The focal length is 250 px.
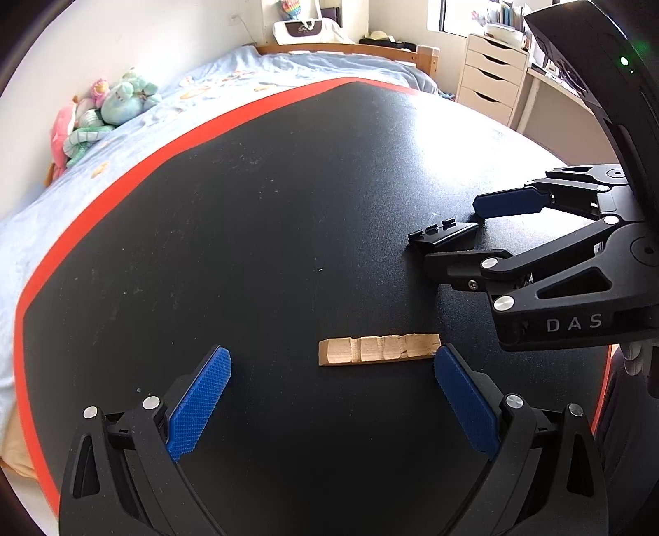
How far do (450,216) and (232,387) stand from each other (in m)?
0.174

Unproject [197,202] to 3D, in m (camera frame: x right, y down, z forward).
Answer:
(-0.112, -0.063, 0.180)

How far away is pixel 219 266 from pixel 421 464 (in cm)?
15.3

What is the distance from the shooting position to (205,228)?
163 mm

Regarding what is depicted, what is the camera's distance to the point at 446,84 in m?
1.380

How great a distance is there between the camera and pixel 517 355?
11.0 cm

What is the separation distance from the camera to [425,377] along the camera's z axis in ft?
0.356

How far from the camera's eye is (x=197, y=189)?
0.190 metres

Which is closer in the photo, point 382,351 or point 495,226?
point 382,351

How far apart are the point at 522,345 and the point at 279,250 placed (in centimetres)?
13.3

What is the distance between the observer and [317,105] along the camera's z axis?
28.4cm

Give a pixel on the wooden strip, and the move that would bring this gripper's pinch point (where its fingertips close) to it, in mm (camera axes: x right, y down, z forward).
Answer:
(377, 350), offset (20, -2, -18)

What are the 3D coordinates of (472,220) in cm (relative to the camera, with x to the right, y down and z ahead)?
(10.2, -4.3, 16.3)

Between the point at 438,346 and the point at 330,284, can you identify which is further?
the point at 330,284

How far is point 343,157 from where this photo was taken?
0.205 meters

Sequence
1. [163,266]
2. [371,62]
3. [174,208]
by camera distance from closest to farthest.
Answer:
1. [163,266]
2. [174,208]
3. [371,62]

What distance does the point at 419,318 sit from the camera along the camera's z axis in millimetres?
125

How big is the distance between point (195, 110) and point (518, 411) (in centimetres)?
82.4
